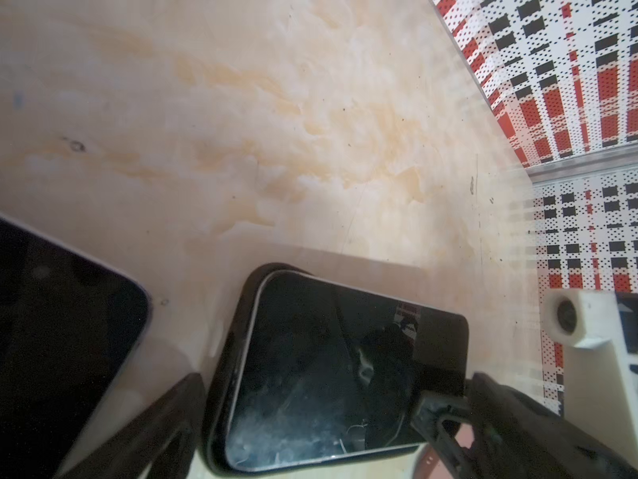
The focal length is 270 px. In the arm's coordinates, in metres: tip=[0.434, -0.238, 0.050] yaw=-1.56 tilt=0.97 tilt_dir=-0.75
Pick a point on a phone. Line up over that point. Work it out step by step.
Phone: at (48, 316)
Going straight down, the gripper lands at: (293, 378)
Offset right in the image ≈ -0.073 m
Offset up in the image ≈ 0.028 m
Image right, in the arm's axes = (cos(yaw), sin(yaw)) = (cos(-1.56), sin(-1.56)) = (0.011, -1.000)
Image up, in the arm's axes = (-sin(yaw), cos(yaw)) = (1.000, 0.011)
Move = offset right × image right + offset up × image up = -0.073 × (0.011, -1.000) + 0.028 × (1.000, 0.011) = (0.027, 0.073) m
Target = tip + move = (0.434, -0.238) + (0.027, 0.073) = (0.461, -0.165) m
Length of the move = √(0.027² + 0.073²) = 0.078 m
Lined up already (within 0.02 m)? 0.078 ≥ 0.02, so no
